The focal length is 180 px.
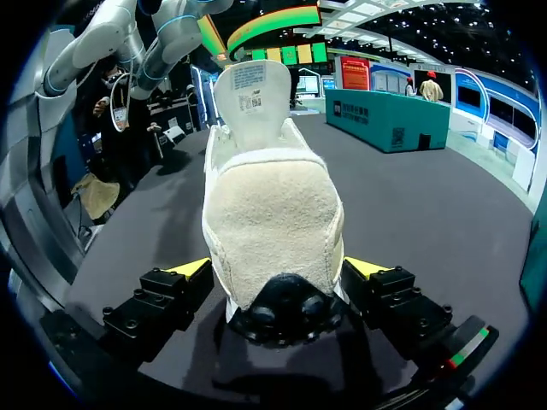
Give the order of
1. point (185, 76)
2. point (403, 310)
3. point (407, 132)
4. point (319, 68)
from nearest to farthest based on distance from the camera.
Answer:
point (403, 310)
point (407, 132)
point (185, 76)
point (319, 68)

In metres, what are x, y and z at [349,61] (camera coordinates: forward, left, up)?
(5.543, -3.008, 5.570)

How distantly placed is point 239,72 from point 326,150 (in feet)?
0.963

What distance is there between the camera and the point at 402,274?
0.218 ft

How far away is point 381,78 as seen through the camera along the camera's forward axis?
5554mm

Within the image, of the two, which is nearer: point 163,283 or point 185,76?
point 163,283

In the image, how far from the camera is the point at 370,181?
26.3 cm

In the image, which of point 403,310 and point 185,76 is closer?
point 403,310

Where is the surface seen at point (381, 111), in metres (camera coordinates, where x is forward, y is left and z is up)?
(0.330, -0.237, 0.193)

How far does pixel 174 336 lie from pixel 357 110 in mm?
568

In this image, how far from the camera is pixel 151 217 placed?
24.4 centimetres

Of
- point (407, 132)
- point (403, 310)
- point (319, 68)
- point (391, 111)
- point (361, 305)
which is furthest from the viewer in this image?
point (319, 68)

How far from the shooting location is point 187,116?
2.271 m

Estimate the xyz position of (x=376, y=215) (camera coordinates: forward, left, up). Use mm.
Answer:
(197, -121, -24)

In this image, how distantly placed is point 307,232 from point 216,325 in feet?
0.395

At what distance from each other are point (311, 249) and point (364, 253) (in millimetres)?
127

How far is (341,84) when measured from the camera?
20.240 ft

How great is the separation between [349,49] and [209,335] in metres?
9.303

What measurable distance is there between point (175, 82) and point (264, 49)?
4168 millimetres

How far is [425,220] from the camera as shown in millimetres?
172

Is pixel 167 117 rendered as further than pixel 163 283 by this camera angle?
Yes

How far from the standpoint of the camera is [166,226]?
222 millimetres

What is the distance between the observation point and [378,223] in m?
0.186
